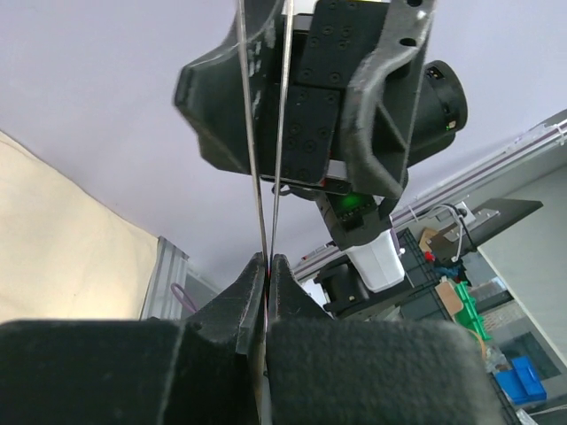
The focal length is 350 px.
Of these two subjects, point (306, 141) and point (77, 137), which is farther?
point (77, 137)

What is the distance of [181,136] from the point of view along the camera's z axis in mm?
661

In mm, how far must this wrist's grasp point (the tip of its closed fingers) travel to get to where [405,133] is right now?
82

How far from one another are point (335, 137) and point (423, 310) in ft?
8.910

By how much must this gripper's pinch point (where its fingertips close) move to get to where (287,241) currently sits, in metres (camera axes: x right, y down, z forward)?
(0.009, 0.042, 0.716)

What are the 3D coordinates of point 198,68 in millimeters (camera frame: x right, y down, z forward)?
(-27, -45, 106)

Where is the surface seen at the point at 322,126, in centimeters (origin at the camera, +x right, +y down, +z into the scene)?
(1.8, -4.6, 17.6)

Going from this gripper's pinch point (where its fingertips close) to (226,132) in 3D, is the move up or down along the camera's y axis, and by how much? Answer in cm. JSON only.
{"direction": "up", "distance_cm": 5.0}

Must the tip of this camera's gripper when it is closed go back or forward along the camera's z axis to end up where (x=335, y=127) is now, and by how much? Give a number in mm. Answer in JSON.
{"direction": "forward", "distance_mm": 27}

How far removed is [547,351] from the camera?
10.244 feet

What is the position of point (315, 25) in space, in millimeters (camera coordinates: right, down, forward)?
(16, -102, 183)

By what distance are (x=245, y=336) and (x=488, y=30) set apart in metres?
0.723

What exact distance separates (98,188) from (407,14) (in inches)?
27.48

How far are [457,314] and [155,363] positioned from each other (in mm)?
2852

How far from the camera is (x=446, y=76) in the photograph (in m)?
0.240

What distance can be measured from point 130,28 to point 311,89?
49.5 centimetres

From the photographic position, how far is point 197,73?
105 millimetres

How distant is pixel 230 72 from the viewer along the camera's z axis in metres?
0.125

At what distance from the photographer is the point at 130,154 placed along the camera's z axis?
2.191 feet

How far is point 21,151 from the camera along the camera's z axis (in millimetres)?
598

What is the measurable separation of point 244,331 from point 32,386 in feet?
0.155

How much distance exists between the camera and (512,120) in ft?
2.394

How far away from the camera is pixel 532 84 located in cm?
67.9

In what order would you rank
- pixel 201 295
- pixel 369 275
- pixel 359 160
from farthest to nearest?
1. pixel 201 295
2. pixel 369 275
3. pixel 359 160

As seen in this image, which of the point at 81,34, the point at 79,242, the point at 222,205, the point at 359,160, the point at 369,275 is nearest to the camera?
the point at 359,160

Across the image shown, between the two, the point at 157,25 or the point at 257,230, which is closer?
the point at 157,25

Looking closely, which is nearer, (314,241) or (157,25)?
(157,25)
